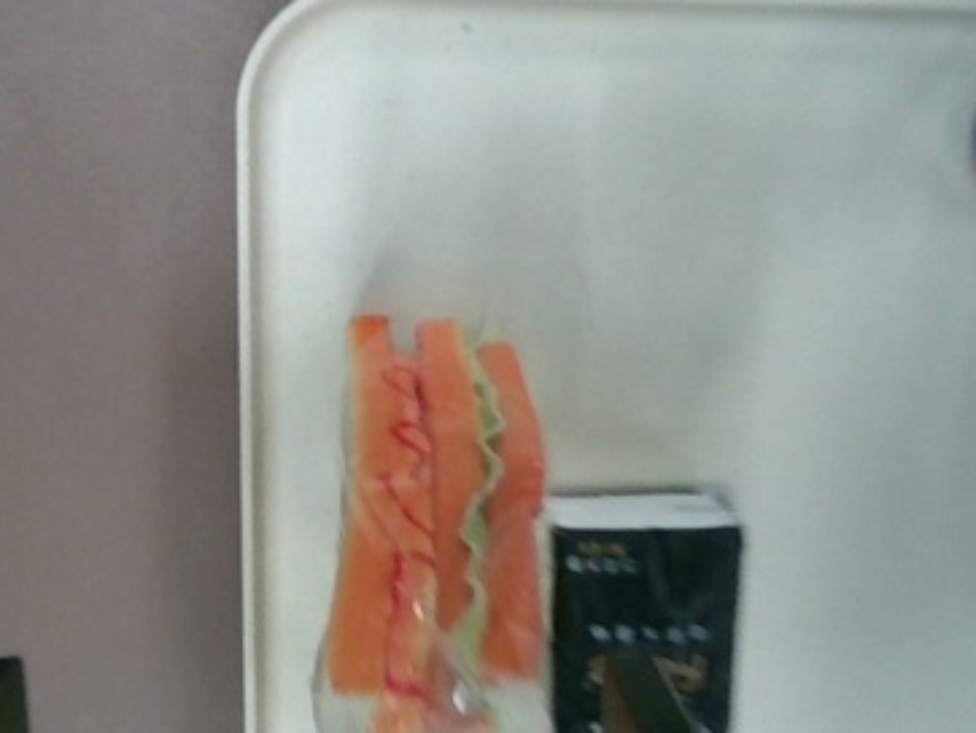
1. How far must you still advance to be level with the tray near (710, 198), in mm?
136
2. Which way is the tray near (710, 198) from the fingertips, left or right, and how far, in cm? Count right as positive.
9.6
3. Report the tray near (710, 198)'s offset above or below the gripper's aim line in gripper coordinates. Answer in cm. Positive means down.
-6.8
